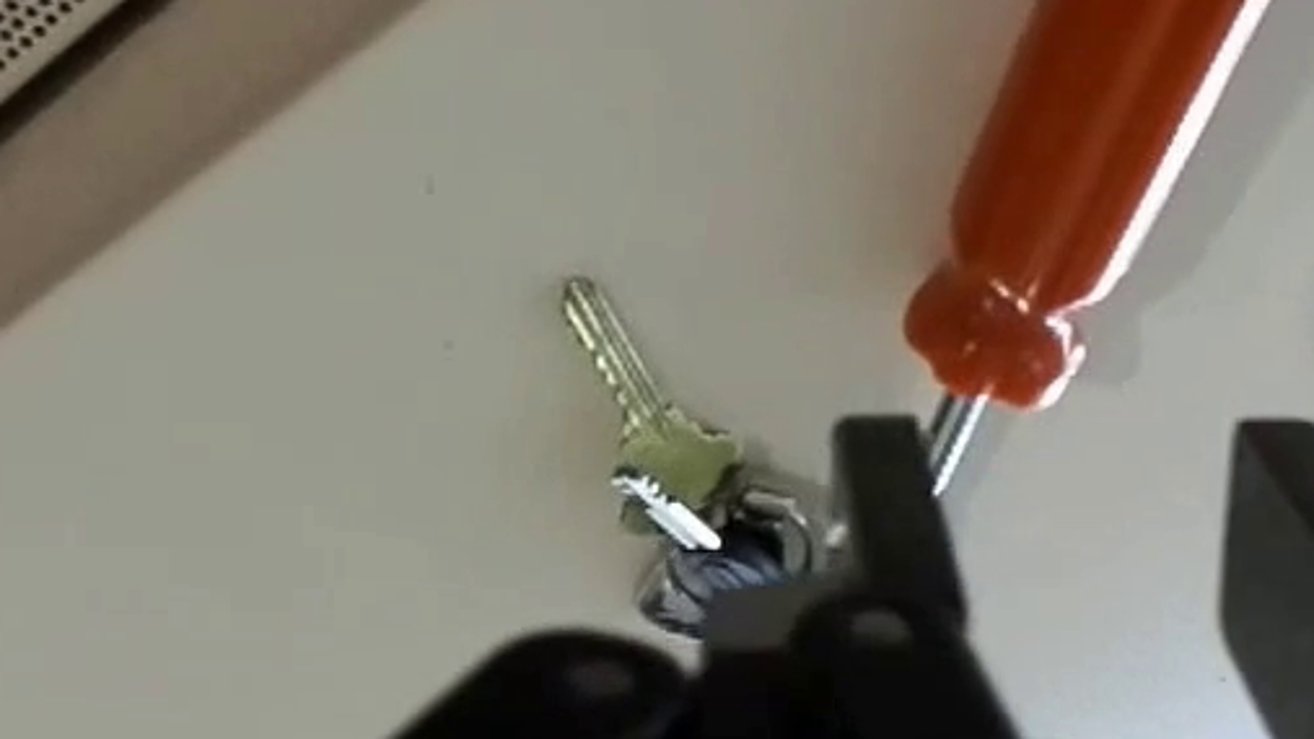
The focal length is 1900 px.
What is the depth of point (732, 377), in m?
0.338
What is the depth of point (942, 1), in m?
0.293
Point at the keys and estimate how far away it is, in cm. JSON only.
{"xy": [664, 455], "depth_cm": 34.4}
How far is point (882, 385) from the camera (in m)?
0.341
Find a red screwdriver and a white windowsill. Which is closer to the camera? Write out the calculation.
Red screwdriver: at (1076, 128), depth ≈ 27.9 cm
White windowsill: at (182, 633), depth ≈ 37.4 cm
Depths: 27.9 < 37.4
Closer to the camera: red screwdriver
